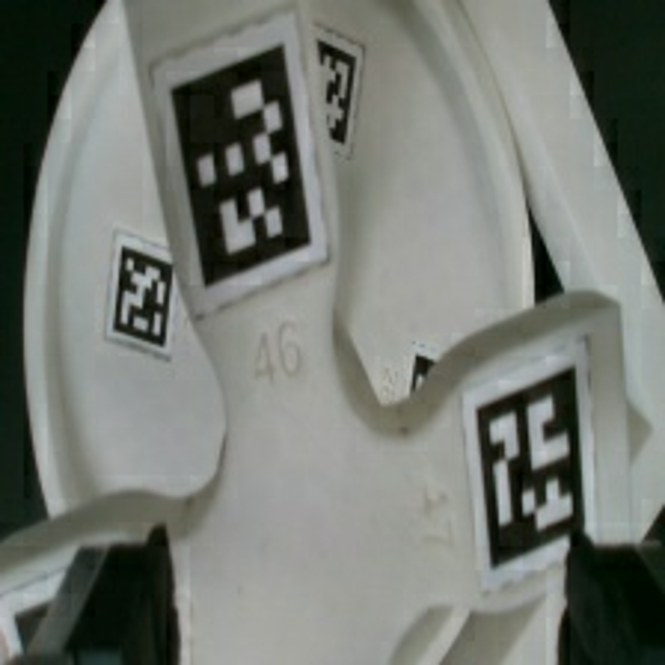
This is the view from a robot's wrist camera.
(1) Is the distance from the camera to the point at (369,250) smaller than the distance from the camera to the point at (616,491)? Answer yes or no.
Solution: No
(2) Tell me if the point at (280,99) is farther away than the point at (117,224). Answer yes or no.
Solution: No
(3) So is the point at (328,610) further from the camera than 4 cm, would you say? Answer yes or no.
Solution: Yes
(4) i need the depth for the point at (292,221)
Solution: Around 8.0 cm
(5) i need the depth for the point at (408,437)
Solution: Around 8.7 cm
